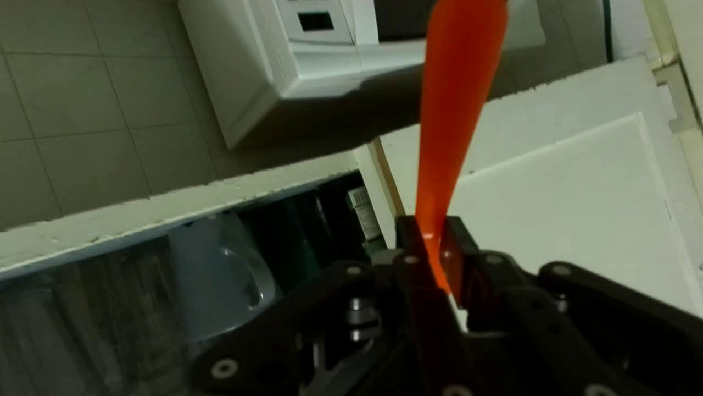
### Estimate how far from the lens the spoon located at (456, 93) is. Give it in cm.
12.3 centimetres

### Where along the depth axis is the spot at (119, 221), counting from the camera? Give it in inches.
9.9 inches

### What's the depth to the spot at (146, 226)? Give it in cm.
26.3 centimetres

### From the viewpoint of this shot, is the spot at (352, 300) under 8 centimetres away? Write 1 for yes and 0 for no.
0

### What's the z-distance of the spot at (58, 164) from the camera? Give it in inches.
19.4 inches

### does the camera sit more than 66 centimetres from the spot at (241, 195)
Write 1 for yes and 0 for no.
0

